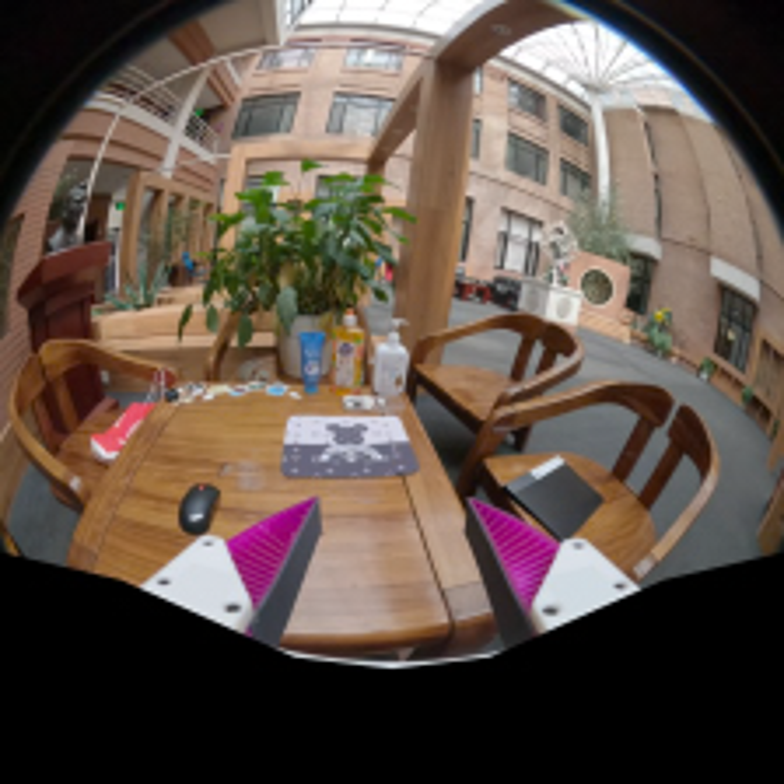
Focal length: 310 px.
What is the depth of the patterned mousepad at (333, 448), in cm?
62.0
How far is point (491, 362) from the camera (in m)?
2.973
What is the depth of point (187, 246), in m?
5.124
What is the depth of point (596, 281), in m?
6.283
